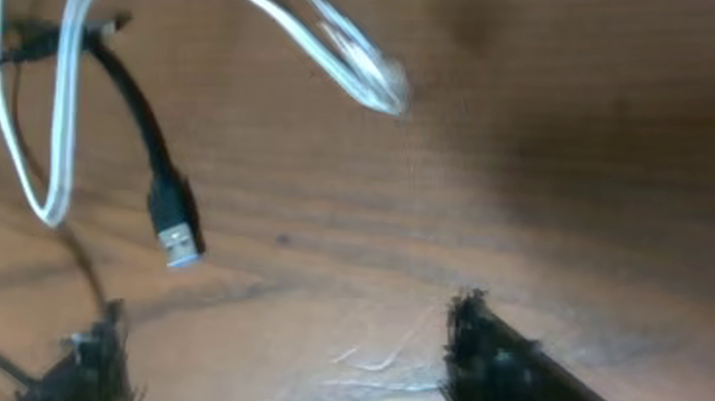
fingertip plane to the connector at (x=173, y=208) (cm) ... 13.7
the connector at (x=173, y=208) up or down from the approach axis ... down
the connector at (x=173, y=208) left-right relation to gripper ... left
